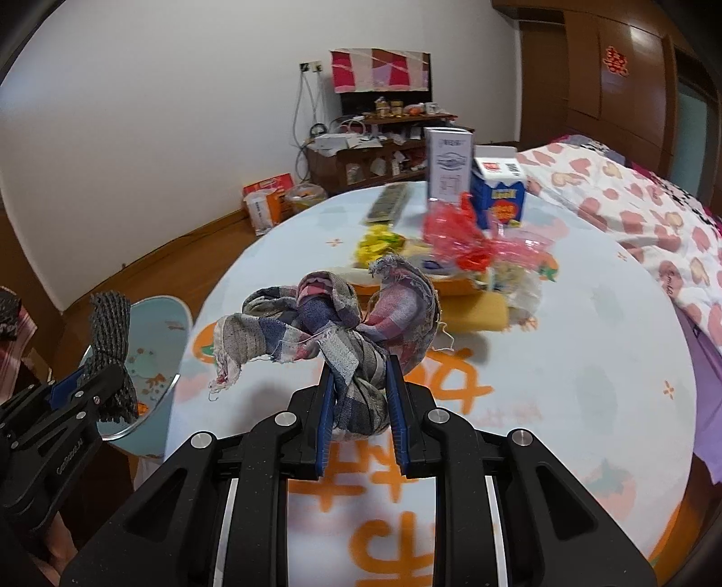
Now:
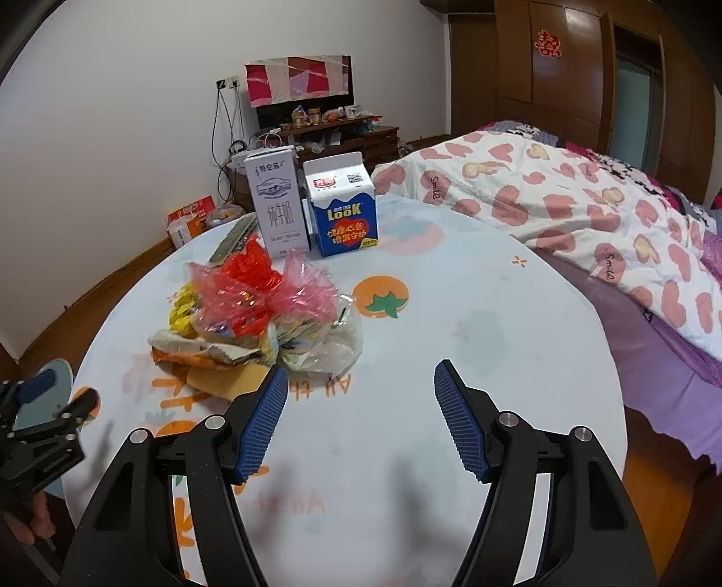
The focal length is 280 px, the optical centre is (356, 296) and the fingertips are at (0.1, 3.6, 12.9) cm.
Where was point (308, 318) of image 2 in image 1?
[512, 266]
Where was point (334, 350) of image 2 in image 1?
[528, 295]
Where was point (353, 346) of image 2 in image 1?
[539, 295]
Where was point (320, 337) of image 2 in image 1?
[520, 283]
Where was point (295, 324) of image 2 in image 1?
[504, 269]
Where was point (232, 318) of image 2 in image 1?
[456, 256]
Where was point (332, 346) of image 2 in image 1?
[527, 292]
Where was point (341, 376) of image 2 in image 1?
[529, 318]
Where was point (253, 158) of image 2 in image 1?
[436, 131]
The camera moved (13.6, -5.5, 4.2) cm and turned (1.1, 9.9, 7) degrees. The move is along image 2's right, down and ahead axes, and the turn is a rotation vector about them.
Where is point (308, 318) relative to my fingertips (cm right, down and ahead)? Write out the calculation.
In image 1: (512, 266)
Lens distortion: too large to triangulate
Estimated depth ≈ 21.1 cm
Right of the camera = (x - centre x) × depth / focal length = (308 - 356) × 21.1 / 280 = -3.6 cm
Down from the camera = (y - centre y) × depth / focal length = (318 - 296) × 21.1 / 280 = 1.7 cm
From the fingertips = (right, down, depth) - fingertips = (-3.6, 1.7, 21.1) - (0.1, 3.6, 12.9) = (-3.7, -1.9, 8.2) cm
Between the fingers? no
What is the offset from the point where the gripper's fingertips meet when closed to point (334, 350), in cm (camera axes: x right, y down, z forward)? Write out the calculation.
In image 1: (528, 295)
Lens distortion: too large to triangulate
Estimated depth ≈ 20.8 cm
Right of the camera = (x - centre x) × depth / focal length = (334 - 356) × 20.8 / 280 = -1.6 cm
Down from the camera = (y - centre y) × depth / focal length = (350 - 296) × 20.8 / 280 = 4.0 cm
From the fingertips = (right, down, depth) - fingertips = (-1.6, 4.0, 20.8) - (0.1, 3.6, 12.9) = (-1.7, 0.4, 7.9) cm
Between the fingers? no
